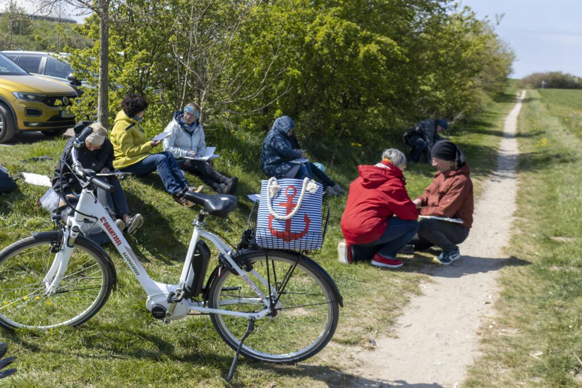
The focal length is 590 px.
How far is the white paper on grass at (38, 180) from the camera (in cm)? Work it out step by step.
Endpoints: (22, 177), (51, 182)
Physical size ≈ 32.5 cm
Apparent size = √((51 − 22)² + (182 − 177)²) = 29 px
Depth = focal length × physical size / apparent size = 590 × 32.5 / 29 = 661.2 cm
